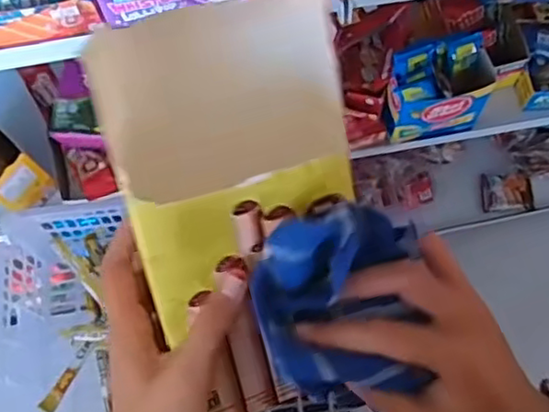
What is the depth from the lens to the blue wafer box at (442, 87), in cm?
88.1
